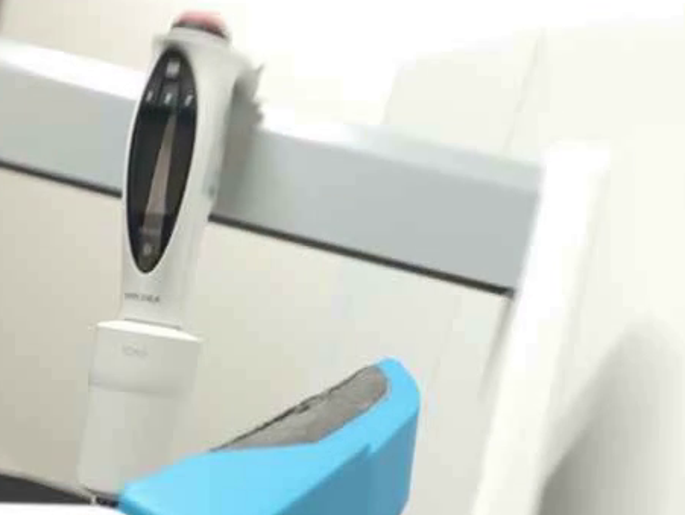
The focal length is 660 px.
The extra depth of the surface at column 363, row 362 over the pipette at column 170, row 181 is 23 cm.
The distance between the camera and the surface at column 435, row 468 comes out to 37 cm.
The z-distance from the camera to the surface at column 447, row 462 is 37 cm.
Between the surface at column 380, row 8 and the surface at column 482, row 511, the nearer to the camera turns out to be the surface at column 482, row 511.
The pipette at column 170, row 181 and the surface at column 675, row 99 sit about 22 cm from each other.
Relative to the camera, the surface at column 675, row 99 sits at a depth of 31 cm.
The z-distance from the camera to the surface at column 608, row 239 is 32 cm.
